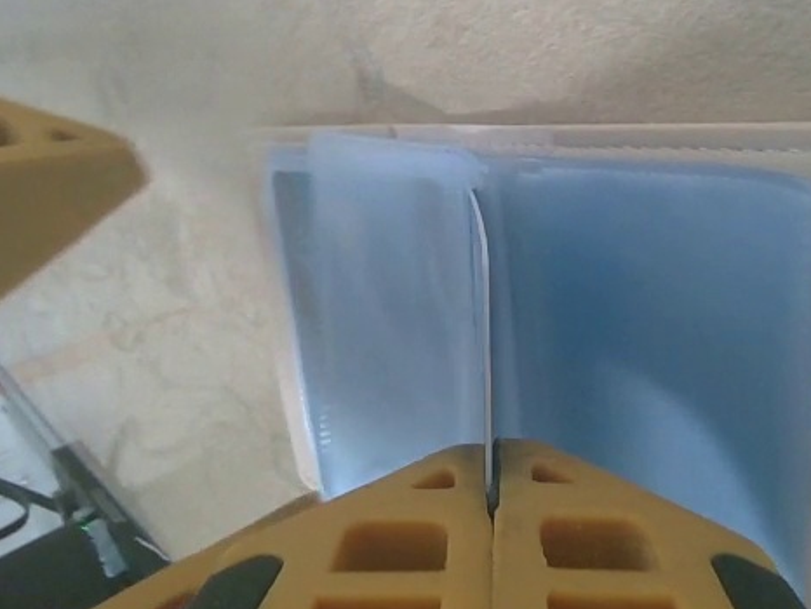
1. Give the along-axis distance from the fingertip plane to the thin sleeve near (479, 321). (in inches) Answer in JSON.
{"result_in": 1.6}
